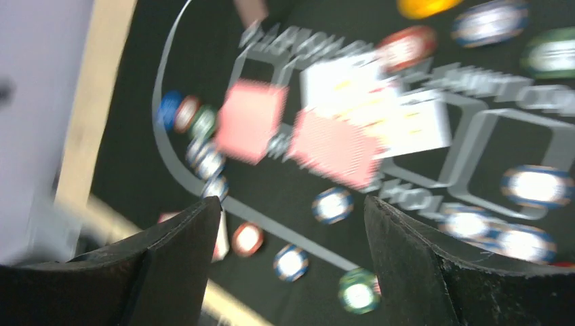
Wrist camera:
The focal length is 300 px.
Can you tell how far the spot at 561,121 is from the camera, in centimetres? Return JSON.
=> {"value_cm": 26.9}
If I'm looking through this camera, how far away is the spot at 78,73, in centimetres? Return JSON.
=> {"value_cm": 62.4}
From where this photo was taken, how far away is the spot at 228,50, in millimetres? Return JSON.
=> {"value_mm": 429}
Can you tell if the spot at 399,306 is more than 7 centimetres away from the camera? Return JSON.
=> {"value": true}
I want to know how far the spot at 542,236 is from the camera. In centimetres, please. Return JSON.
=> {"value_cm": 27.4}
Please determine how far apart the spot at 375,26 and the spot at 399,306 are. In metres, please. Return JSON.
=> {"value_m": 0.324}
